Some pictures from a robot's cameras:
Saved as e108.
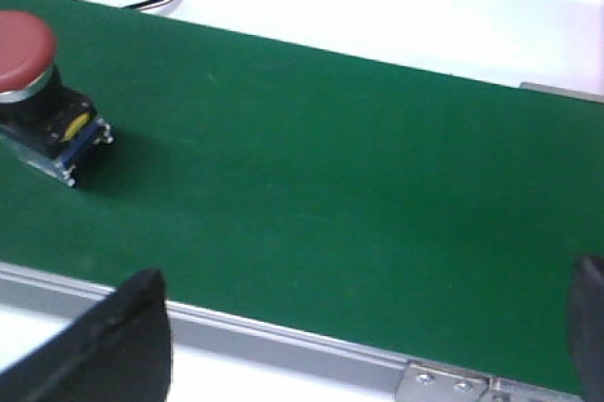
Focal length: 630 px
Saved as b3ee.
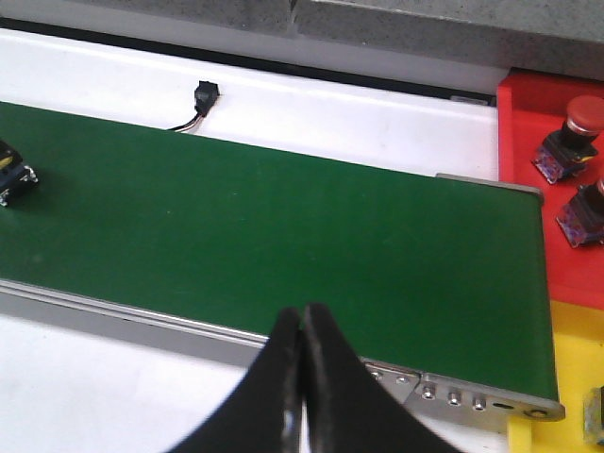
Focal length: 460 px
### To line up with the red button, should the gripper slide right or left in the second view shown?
right

